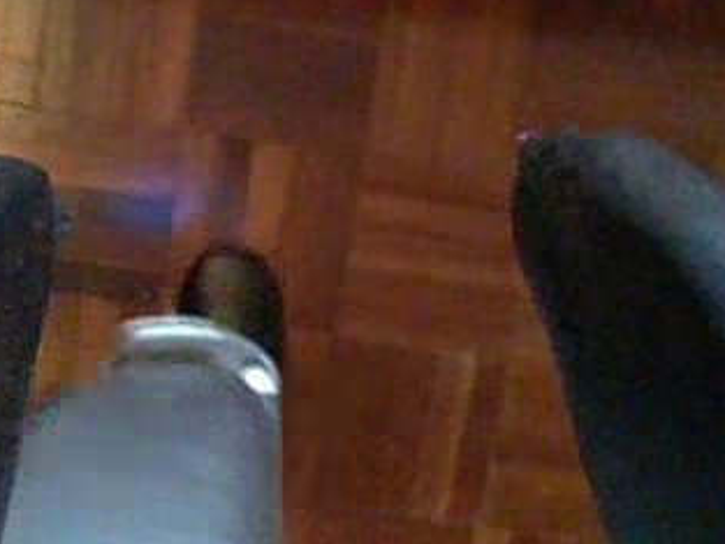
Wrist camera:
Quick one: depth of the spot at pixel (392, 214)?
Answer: It's roughly 66.1 cm from the lens.
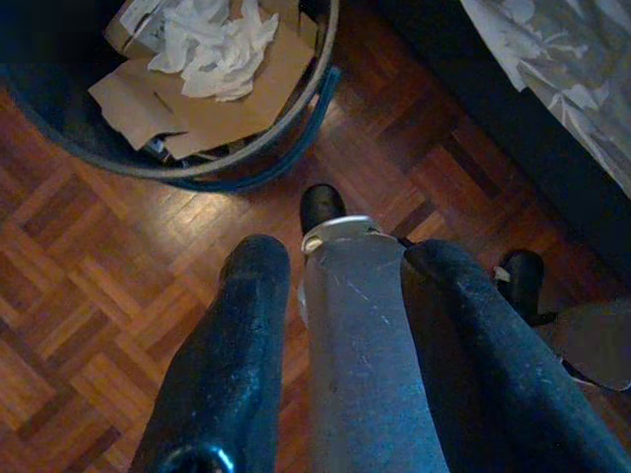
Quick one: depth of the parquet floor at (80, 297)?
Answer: It's roughly 63.3 cm from the lens.
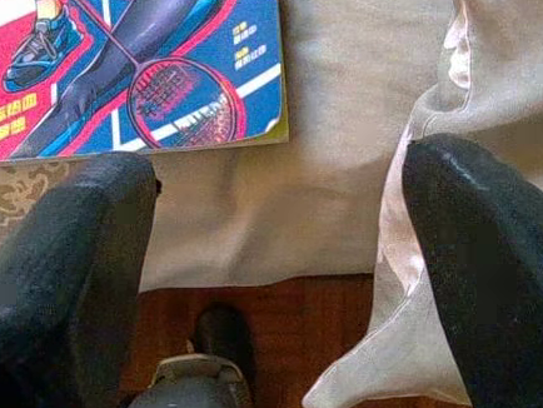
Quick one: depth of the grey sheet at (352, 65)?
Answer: It's roughly 22.6 cm from the lens.
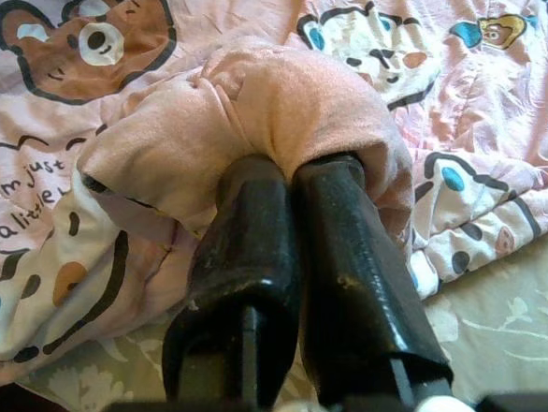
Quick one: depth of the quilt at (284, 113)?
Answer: It's roughly 8.9 cm from the lens.
